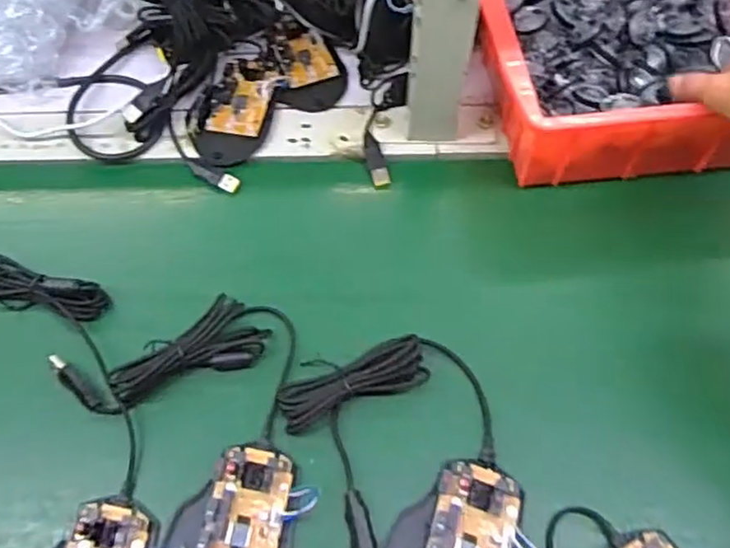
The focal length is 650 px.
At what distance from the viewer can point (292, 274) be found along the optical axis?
19.15 inches

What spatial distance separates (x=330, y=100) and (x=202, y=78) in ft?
0.367

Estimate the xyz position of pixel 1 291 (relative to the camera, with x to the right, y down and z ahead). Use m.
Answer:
(-0.266, 0.011, 0.458)

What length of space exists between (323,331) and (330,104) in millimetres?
196

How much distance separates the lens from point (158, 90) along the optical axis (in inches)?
20.44

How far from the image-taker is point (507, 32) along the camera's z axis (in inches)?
18.31

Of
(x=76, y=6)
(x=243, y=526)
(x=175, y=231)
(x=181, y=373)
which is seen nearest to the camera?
(x=243, y=526)

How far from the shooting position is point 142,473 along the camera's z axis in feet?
1.358

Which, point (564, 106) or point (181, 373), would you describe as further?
point (564, 106)

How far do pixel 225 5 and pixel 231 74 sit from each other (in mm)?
64

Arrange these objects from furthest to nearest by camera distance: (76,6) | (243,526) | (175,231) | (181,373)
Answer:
(76,6)
(175,231)
(181,373)
(243,526)

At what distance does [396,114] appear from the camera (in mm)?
529

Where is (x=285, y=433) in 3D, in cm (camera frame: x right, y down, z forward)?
(-5.2, 9.9, 42.4)

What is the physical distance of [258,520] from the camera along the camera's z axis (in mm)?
394

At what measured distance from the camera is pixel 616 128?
44.0 cm

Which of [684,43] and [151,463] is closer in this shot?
[151,463]

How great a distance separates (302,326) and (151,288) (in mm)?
114

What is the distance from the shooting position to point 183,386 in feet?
1.427

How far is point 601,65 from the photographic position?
486 millimetres

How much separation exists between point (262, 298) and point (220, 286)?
0.032 m

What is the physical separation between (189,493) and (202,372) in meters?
0.075

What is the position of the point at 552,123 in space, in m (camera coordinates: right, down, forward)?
(0.123, -0.102, 0.428)

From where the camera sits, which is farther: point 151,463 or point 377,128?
point 377,128
